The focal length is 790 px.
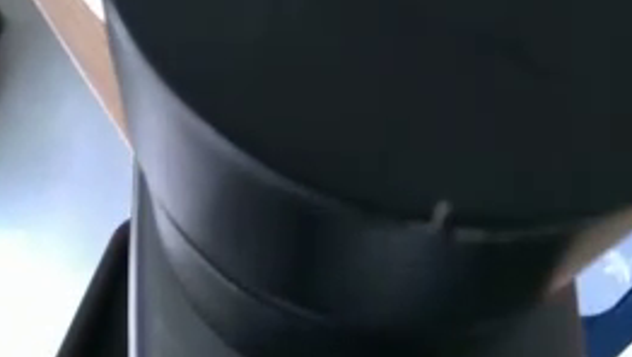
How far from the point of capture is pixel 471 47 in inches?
1.72

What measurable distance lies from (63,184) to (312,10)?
1614 millimetres

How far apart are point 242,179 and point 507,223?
0.01m

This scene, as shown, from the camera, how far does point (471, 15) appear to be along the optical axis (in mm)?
44

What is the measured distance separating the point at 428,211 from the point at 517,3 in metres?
0.01

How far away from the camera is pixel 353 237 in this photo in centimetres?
4.3

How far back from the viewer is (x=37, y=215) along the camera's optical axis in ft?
5.27

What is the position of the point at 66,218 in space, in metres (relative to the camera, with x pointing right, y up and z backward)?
(-0.502, -0.079, -1.546)

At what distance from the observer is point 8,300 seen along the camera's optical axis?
1597 mm

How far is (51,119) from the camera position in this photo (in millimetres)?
1662

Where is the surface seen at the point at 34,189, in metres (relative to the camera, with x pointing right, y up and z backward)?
(-0.599, -0.021, -1.636)

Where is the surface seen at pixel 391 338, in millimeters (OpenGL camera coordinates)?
(5, -11, -55)

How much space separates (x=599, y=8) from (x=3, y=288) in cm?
173.0

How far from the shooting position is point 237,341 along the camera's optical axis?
0.218 feet

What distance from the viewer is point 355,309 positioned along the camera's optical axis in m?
0.05

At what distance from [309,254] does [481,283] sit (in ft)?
0.03

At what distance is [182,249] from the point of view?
0.06 meters
